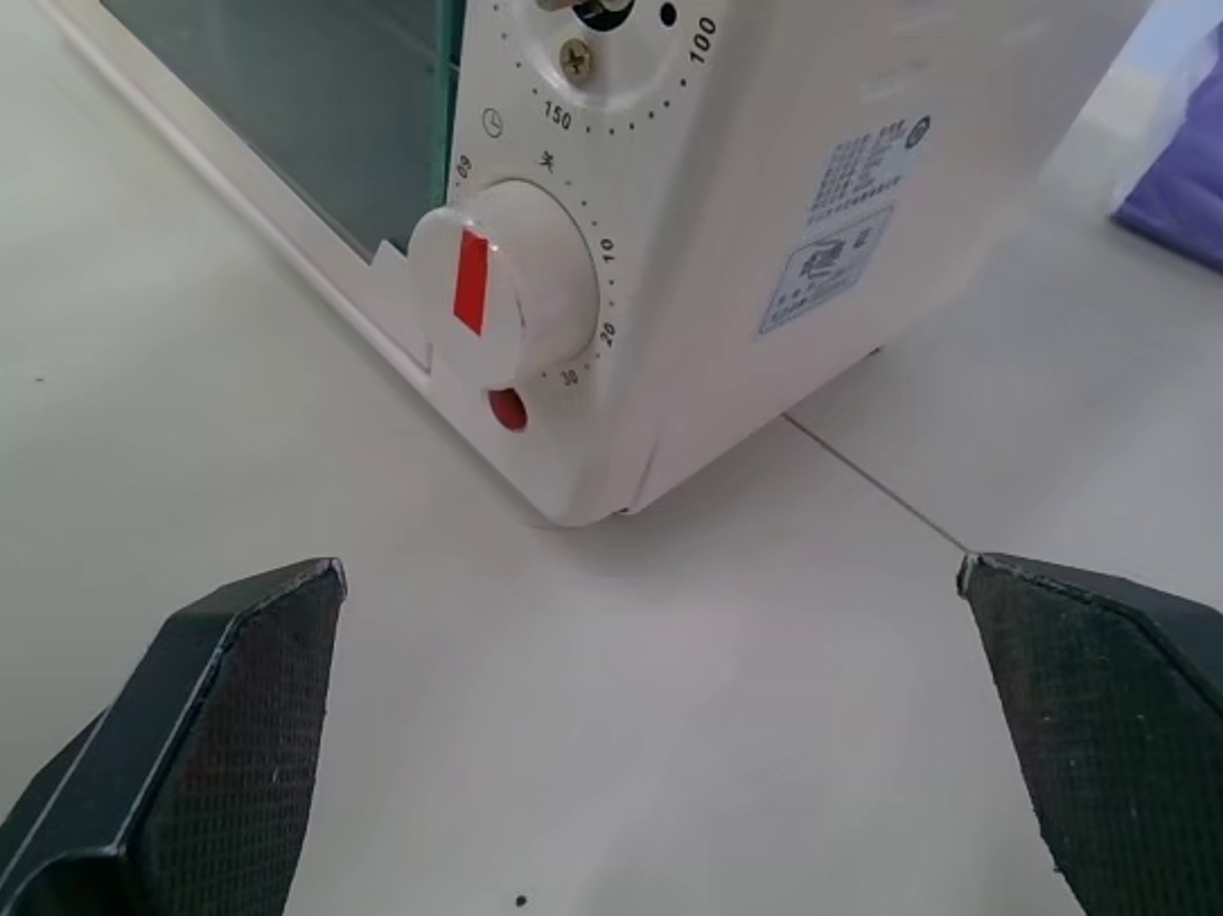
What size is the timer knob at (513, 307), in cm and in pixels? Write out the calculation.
True span ≈ 3.6 cm
Opposite edges: (468, 198), (540, 371)
Apparent span = √((540 − 468)² + (371 − 198)²) = 187 px
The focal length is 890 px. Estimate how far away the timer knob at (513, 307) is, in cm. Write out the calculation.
Depth = focal length × true span / apparent span = 890 × 3.6 / 187 = 17.1 cm
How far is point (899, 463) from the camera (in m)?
0.280
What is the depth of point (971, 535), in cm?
26.5
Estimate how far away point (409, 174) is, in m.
0.204
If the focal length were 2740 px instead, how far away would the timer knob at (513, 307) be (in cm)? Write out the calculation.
Depth = focal length × true span / apparent span = 2740 × 3.6 / 187 = 52.7 cm
